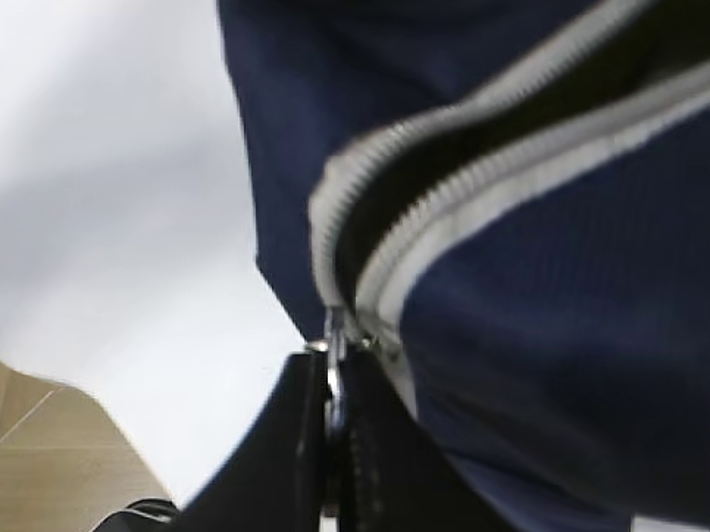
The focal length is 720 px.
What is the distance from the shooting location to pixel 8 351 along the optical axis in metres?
0.338

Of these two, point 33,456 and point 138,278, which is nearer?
point 138,278

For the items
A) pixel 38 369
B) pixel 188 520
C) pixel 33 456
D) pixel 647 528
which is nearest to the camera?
pixel 188 520

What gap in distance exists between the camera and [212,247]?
1.083 feet

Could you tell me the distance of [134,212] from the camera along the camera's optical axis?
0.347 m

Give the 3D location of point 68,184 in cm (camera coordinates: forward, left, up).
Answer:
(36.3, 14.6, 4.1)

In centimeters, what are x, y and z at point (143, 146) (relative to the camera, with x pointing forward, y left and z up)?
(35.9, 10.6, 6.0)

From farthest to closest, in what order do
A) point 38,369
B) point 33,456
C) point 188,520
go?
point 33,456, point 38,369, point 188,520

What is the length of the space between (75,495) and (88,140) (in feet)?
3.269

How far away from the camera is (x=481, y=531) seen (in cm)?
7.1

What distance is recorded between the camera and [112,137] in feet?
1.202

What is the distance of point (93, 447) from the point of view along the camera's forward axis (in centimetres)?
121.8

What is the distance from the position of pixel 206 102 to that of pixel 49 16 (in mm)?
128

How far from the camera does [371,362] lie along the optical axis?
11.1 centimetres

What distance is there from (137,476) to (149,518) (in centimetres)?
12.9

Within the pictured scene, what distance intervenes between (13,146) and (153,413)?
0.175 m

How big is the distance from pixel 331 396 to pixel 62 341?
0.265 m

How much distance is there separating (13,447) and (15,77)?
3.394 ft

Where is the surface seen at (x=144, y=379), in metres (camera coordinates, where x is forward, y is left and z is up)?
(0.316, 0.092, -0.050)

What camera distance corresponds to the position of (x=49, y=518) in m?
1.200

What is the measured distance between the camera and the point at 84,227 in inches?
13.84

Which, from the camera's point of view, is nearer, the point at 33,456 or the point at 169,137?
the point at 169,137

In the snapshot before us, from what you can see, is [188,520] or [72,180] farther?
[72,180]
